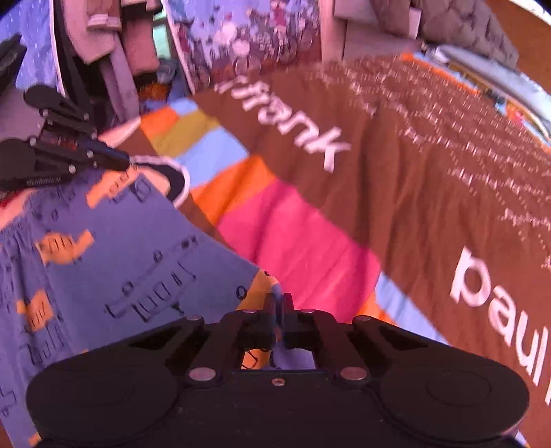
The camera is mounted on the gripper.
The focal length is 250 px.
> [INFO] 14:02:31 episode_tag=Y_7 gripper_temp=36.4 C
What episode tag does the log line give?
The episode tag in the log line is Y_7.
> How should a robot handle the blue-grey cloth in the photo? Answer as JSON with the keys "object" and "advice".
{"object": "blue-grey cloth", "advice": "Pinch a fold or edge gently and lift slowly so the fabric does not snag or slip."}
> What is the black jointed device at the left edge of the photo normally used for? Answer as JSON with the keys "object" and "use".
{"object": "black robot arm", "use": "gripping and moving things"}
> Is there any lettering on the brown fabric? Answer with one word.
Yes
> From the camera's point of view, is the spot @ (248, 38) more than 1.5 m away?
Nope
